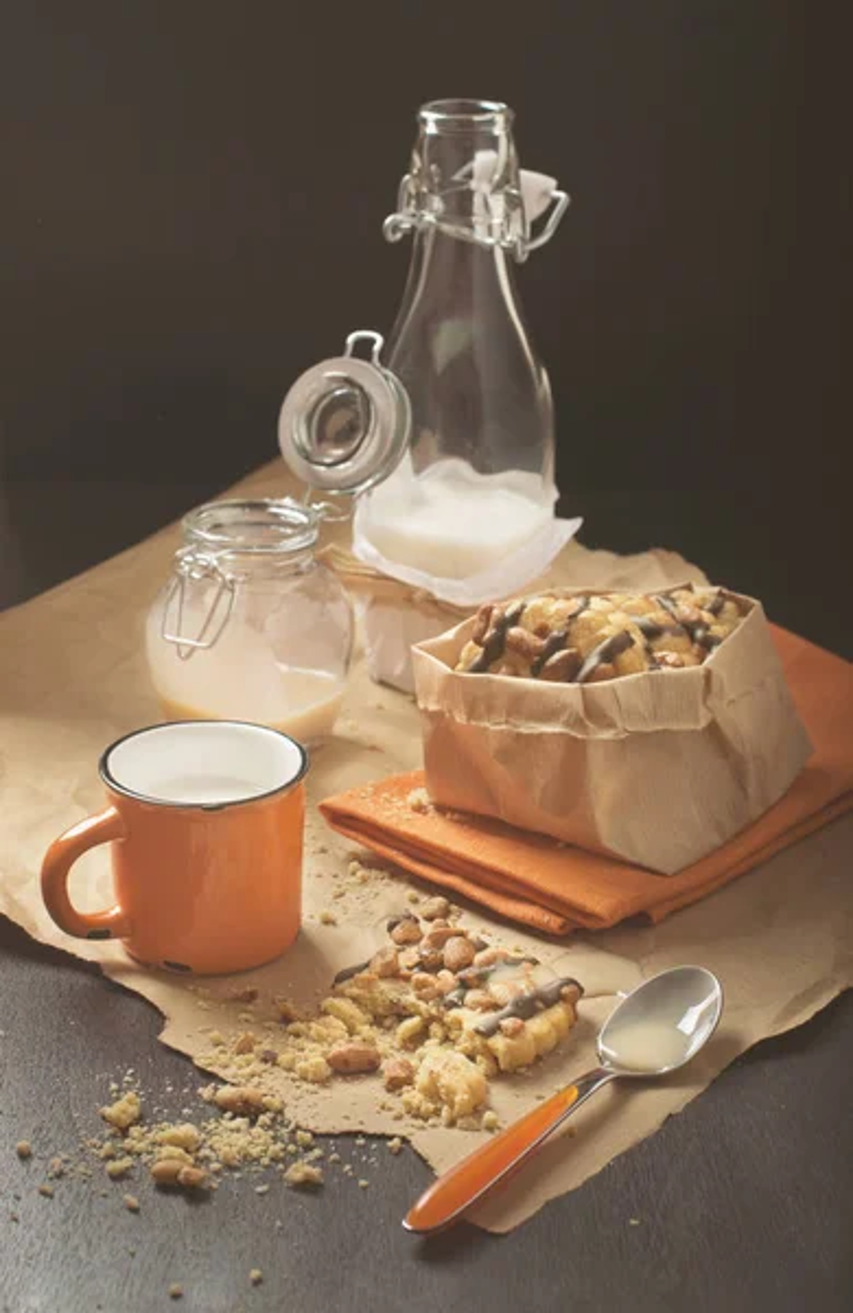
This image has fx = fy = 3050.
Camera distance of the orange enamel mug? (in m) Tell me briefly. Depth: 1.047m.
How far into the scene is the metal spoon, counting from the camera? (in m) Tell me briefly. Close to 1.022m.
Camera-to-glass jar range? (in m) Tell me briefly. 1.237m.
